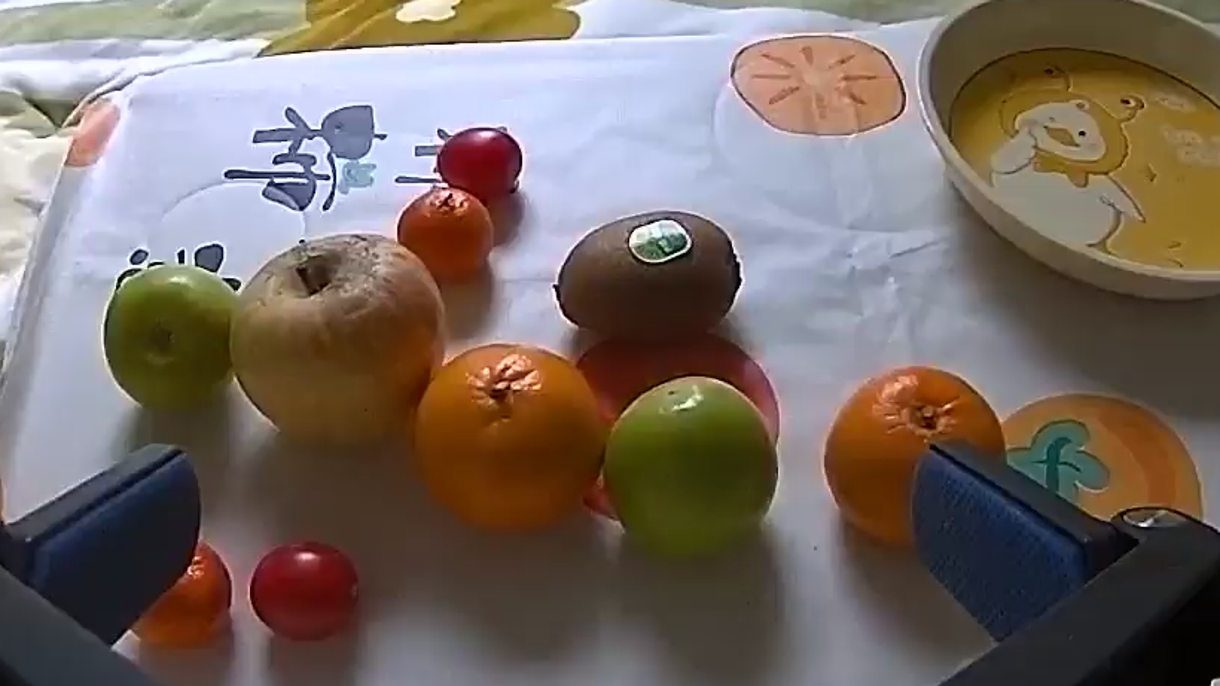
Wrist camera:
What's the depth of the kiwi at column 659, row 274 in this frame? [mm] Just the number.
381
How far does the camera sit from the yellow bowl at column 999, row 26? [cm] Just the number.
49.6
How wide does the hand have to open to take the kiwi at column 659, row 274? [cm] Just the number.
4.4
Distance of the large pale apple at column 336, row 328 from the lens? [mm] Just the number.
335
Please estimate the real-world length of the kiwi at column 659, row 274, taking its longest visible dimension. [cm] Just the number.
6.4
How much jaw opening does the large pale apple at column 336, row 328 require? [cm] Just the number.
6.8
